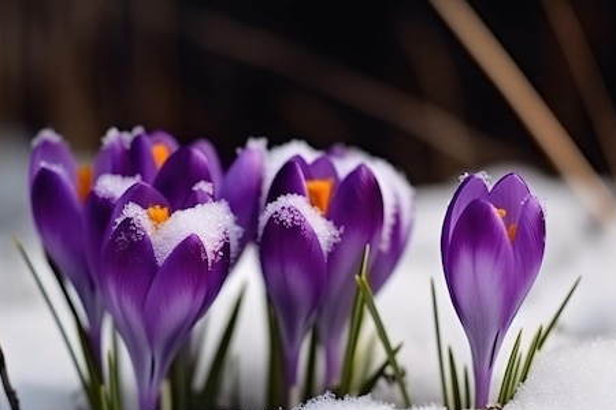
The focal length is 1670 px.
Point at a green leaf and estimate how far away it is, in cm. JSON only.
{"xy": [60, 328], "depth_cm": 52.7}
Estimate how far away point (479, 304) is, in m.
0.480
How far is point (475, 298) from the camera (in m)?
0.479
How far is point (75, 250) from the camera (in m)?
0.515
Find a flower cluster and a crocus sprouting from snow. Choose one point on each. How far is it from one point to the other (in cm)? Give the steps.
Flower cluster: at (196, 238), depth ≈ 46.7 cm
Crocus sprouting from snow: at (355, 226), depth ≈ 49.5 cm
Difference in the image plane ≈ 4.6 cm
Depth difference = 49.5 - 46.7 = 2.8 cm
Distance = sqrt(difference in the image plane^2 + depth difference^2) = sqrt(4.6^2 + 2.8^2) = 5.4 cm
